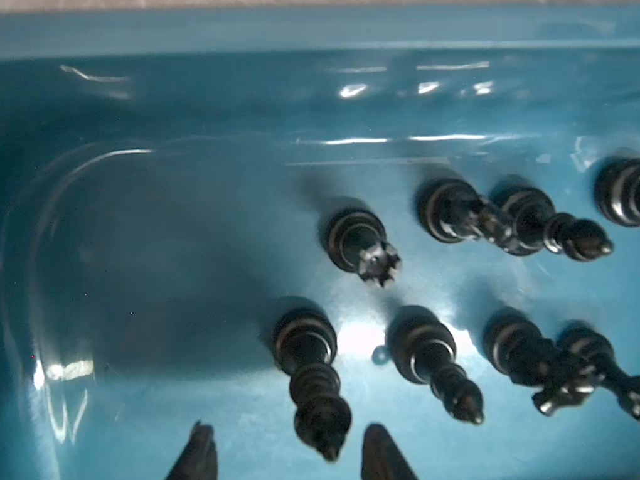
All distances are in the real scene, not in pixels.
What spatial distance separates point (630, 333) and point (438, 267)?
7.3cm

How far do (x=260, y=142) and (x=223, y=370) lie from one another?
0.218 feet

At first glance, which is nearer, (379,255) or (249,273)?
(379,255)

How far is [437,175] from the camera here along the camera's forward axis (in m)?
0.129

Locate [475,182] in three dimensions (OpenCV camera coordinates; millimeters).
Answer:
(47, -17, 132)

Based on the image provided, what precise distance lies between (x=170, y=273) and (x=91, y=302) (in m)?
0.024

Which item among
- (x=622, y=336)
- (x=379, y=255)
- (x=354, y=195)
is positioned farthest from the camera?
(x=622, y=336)

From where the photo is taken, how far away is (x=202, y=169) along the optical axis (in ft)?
0.383

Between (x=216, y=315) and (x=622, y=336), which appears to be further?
(x=622, y=336)

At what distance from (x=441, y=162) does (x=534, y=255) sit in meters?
0.043

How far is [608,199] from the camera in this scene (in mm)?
136

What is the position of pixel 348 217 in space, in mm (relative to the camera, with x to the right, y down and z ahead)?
(8, -6, 123)

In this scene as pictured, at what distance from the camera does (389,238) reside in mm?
131

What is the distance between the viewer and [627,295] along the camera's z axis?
0.490 ft

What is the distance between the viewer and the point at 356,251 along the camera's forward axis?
11.0cm

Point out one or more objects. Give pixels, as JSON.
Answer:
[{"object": "teal tray", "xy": [291, 29]}]

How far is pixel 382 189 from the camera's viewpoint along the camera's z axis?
127 millimetres

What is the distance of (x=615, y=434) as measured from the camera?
0.161 meters
